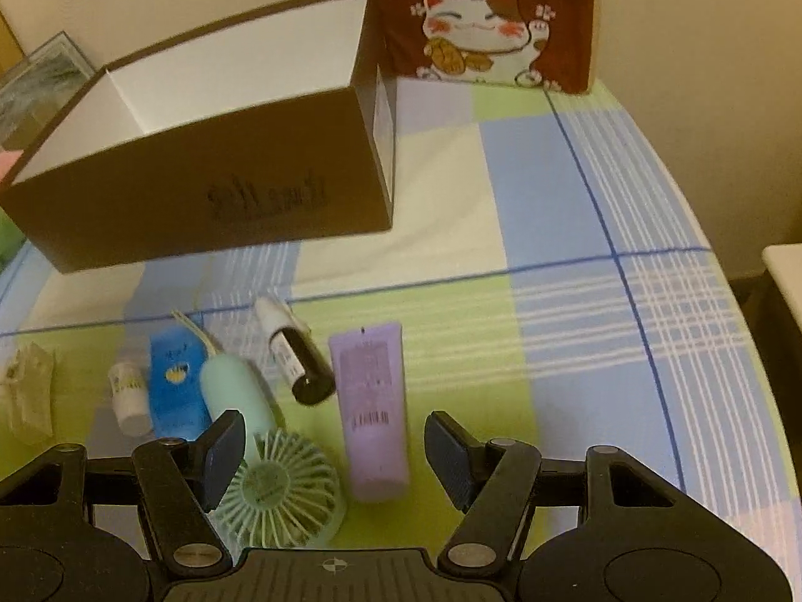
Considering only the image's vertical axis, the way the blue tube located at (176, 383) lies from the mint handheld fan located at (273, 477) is up.
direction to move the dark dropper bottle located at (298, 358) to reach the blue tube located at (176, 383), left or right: left
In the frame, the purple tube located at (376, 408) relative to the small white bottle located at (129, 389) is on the right.
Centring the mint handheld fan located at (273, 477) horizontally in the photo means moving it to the right.
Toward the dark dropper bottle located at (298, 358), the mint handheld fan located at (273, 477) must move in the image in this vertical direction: up.
